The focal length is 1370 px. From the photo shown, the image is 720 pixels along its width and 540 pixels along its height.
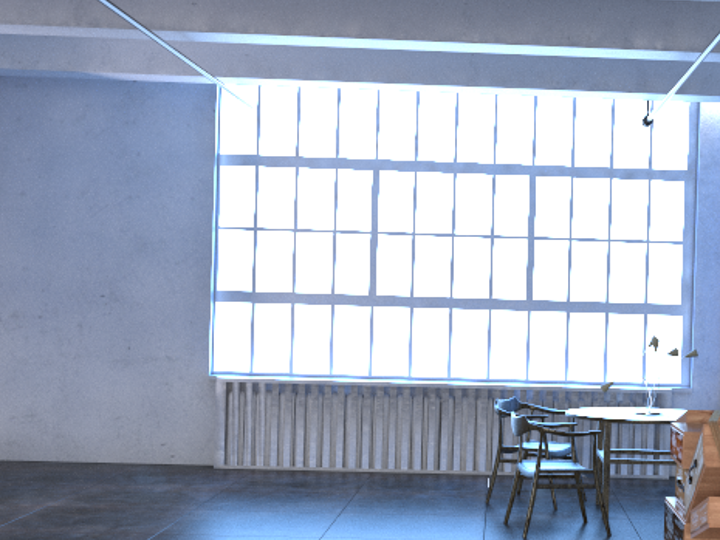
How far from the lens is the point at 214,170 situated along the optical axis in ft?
44.4

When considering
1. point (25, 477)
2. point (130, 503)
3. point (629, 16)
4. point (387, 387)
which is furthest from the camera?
point (387, 387)

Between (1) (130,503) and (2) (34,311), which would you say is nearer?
(1) (130,503)

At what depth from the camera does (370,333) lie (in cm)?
1346

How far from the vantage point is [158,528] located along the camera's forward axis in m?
9.77

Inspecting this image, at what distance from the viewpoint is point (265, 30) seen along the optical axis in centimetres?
991

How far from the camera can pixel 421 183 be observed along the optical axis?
1345 cm

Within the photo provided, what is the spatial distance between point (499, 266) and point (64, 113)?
14.4ft

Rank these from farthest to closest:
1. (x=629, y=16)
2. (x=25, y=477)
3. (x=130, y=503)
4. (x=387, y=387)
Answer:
(x=387, y=387)
(x=25, y=477)
(x=130, y=503)
(x=629, y=16)

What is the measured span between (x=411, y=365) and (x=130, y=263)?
2834 mm

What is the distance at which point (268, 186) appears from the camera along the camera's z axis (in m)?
13.6

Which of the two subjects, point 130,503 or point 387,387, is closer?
point 130,503

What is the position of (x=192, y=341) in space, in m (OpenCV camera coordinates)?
(-1.58, 0.69, 13.52)

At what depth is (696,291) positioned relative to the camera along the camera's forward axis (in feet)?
42.8

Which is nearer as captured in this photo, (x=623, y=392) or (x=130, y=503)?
(x=130, y=503)

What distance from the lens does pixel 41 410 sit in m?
13.7

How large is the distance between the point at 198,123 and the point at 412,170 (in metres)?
2.08

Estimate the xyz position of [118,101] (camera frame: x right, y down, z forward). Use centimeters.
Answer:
(-226, -160, 1366)

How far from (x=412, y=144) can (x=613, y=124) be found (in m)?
1.97

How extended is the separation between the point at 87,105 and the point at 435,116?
3.30m

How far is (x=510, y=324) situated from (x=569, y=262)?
84 cm

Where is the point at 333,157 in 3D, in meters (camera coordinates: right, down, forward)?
(-0.24, -1.09, 13.55)

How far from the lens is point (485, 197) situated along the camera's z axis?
1339cm
